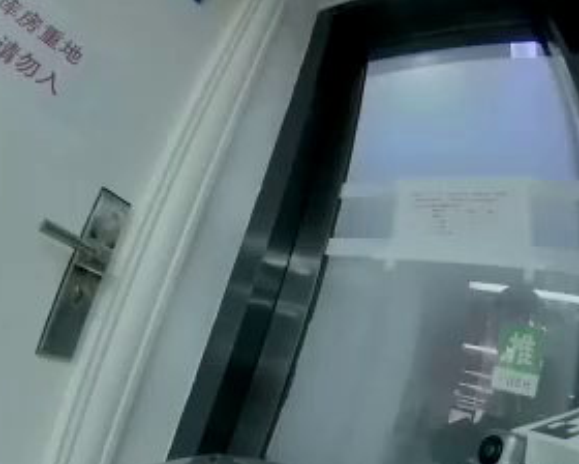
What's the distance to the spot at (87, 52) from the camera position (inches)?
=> 19.7 inches.
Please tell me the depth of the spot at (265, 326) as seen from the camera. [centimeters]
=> 79.6 centimeters.
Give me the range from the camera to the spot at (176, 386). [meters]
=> 0.625 meters.
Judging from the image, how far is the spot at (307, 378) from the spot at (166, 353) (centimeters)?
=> 34.2 centimeters.
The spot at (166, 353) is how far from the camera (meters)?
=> 0.604 meters.
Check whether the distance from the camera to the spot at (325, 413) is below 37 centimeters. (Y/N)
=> N.
